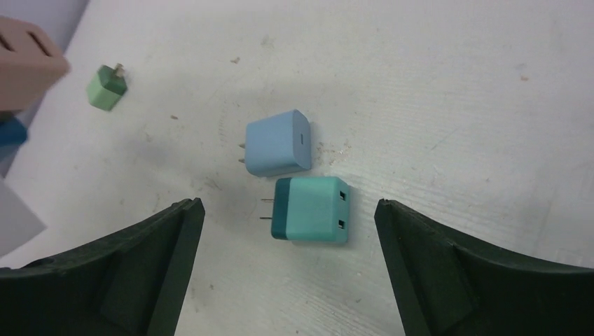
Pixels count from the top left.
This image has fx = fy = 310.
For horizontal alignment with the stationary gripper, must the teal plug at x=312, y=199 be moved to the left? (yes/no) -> Yes.
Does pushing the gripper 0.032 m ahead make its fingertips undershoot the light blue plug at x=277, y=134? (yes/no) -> Yes.
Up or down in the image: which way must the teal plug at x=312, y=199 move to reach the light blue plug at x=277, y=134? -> Up.
